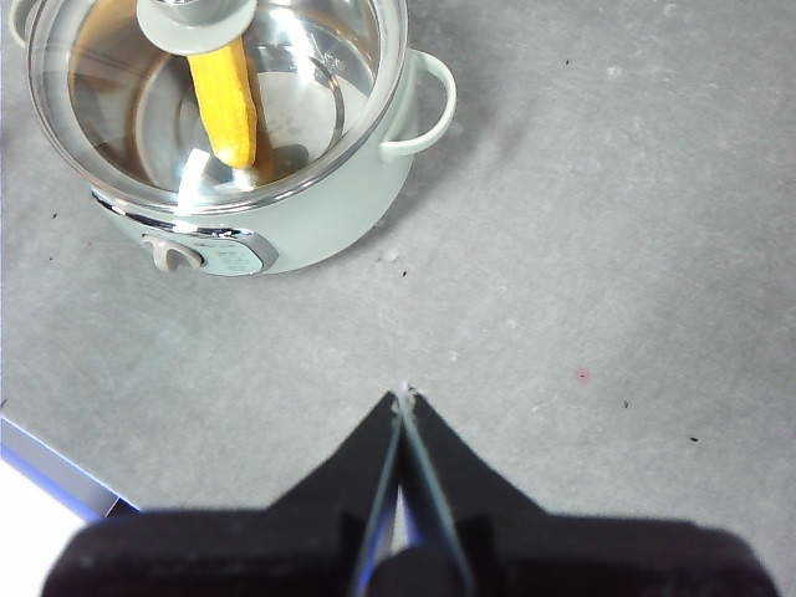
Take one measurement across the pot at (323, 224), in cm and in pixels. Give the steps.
Physical size: about 22.8 cm
Edges: (49, 138), (440, 138)
Size in the image = 440 - 49 = 391 px
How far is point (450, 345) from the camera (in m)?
0.44
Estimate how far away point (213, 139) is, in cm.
37.2
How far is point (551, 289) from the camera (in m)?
0.45
